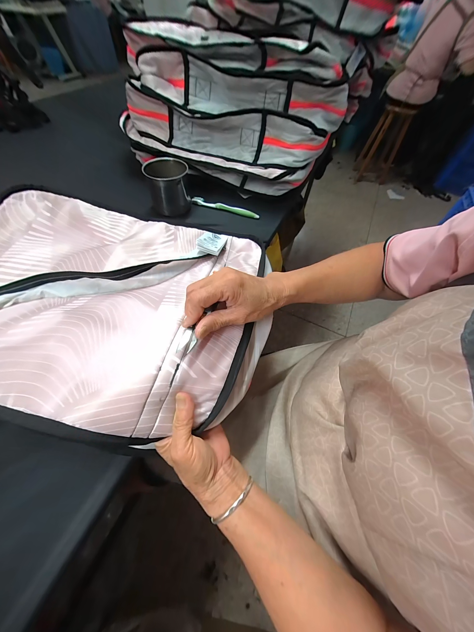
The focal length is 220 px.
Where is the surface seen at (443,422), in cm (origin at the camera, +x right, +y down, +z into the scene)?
(12.4, 6.4, 13.1)

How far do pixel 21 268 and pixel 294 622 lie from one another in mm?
558

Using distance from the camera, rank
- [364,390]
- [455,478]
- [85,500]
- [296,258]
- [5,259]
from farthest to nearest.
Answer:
[296,258]
[5,259]
[85,500]
[364,390]
[455,478]

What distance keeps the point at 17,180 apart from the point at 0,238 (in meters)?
0.636

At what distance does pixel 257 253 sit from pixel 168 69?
0.509m

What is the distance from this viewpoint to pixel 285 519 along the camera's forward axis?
0.804 ft

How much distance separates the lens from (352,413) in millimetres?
222

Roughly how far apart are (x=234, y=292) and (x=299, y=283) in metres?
0.101

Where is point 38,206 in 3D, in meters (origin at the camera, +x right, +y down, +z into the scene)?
(-0.378, -0.208, 0.417)

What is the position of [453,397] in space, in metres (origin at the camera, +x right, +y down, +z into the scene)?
(0.132, 0.050, 0.134)

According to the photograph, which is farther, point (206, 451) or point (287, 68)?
point (287, 68)

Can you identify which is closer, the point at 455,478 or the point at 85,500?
the point at 455,478

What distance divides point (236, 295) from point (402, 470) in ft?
0.658

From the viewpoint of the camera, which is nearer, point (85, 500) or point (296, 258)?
point (85, 500)

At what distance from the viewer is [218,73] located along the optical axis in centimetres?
49.9

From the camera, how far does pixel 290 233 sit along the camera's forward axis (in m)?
1.102

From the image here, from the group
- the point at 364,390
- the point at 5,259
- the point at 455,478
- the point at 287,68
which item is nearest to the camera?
the point at 455,478

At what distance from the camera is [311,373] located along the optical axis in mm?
372

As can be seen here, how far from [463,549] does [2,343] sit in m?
0.443

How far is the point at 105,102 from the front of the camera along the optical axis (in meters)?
0.806

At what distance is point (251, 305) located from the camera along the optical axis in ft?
0.848

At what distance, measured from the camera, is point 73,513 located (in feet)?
0.817

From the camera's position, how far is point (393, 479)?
15.9 centimetres
